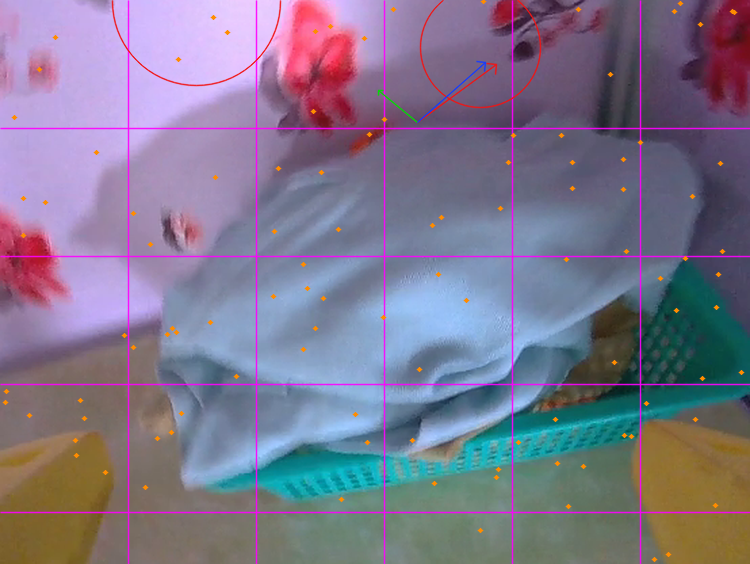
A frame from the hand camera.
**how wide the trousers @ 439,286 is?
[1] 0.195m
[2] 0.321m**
2

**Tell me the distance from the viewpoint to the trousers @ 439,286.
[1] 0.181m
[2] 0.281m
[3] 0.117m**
2

